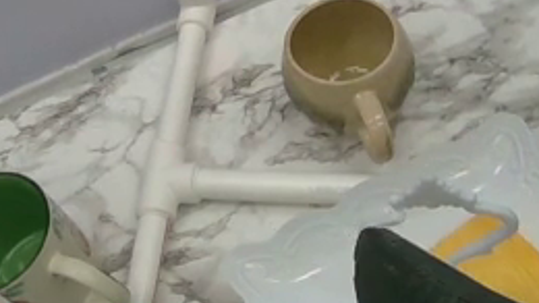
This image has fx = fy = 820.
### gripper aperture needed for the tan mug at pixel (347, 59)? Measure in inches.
4.0 in

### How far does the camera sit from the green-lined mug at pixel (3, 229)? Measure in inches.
25.9 in

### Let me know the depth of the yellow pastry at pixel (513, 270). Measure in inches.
12.7 in

